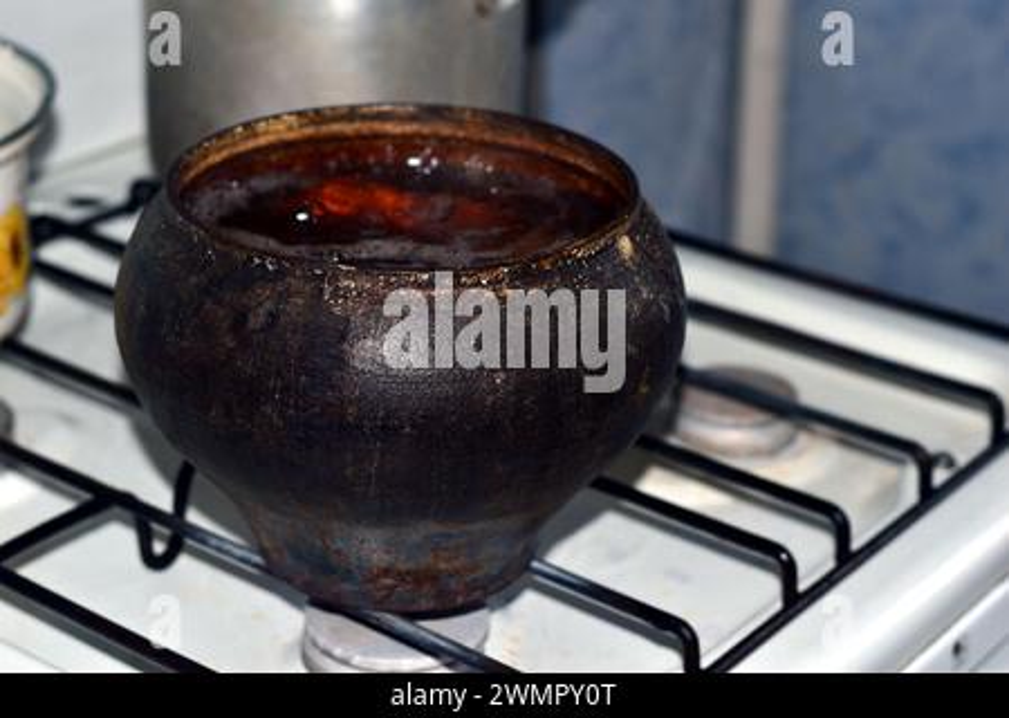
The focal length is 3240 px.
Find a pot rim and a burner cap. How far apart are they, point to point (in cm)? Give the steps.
Pot rim: pixel (389, 117), depth ≈ 127.0 cm
Burner cap: pixel (380, 647), depth ≈ 122.8 cm
Difference in the image plane ≈ 20.4 cm
Depth difference = 127.0 − 122.8 = 4.2 cm
Total distance = √(difference in the image plane² + depth difference²) = √(20.4² + 4.2²) = 20.8 cm
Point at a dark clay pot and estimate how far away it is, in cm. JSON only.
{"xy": [319, 339], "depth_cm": 112.6}
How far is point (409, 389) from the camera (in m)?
1.126
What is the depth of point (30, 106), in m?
1.419
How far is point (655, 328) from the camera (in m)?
1.175
